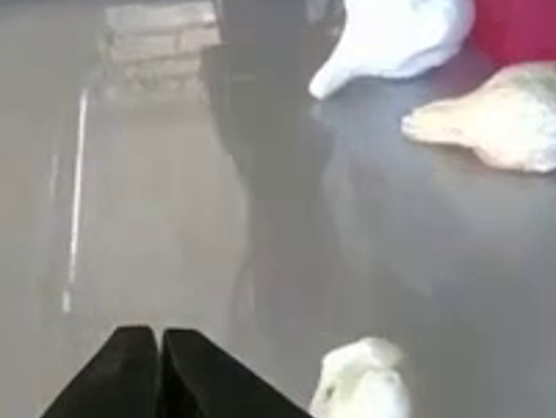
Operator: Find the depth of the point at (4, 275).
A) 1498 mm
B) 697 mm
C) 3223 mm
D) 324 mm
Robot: D)
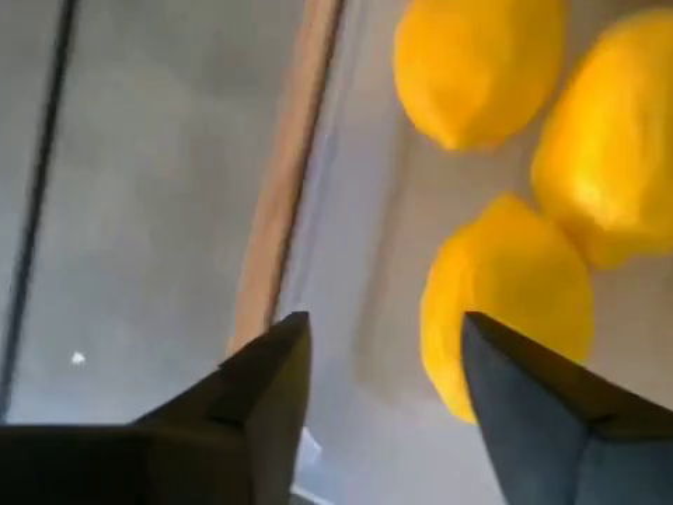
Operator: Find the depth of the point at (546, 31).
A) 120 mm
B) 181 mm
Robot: A)
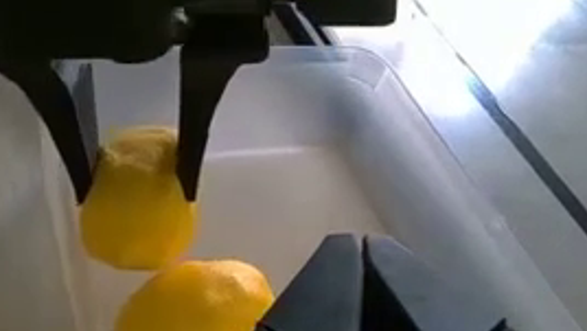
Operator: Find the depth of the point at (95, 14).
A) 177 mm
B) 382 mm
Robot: A)
